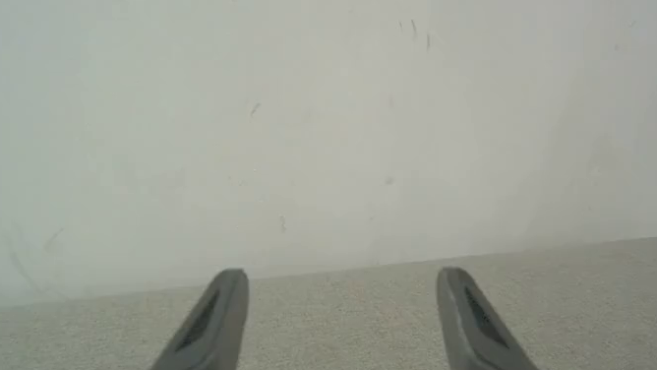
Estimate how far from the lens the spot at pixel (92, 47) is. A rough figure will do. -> Approximately 18 inches.
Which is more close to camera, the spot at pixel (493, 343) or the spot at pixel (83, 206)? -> The spot at pixel (493, 343).
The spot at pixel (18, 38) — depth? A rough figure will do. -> Approximately 17 inches.
